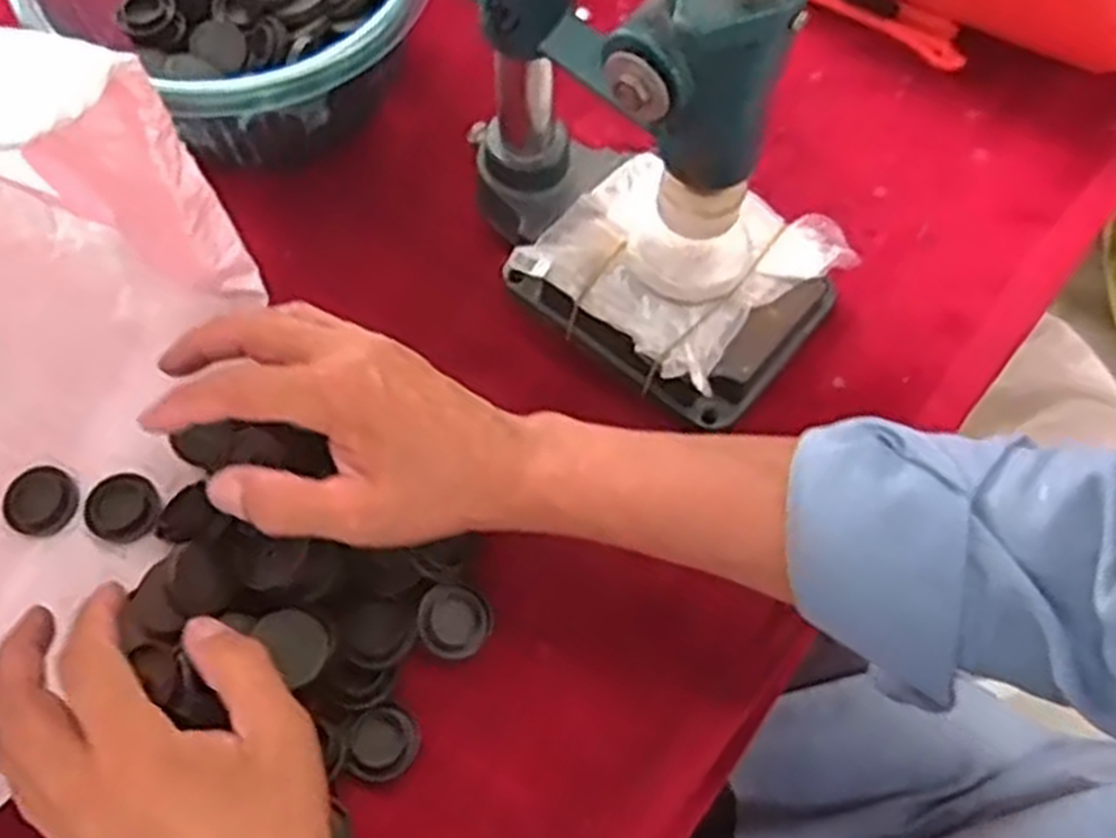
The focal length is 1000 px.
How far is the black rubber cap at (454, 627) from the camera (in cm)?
44.9
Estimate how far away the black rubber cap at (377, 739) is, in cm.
42.7
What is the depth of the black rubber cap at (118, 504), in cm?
46.4
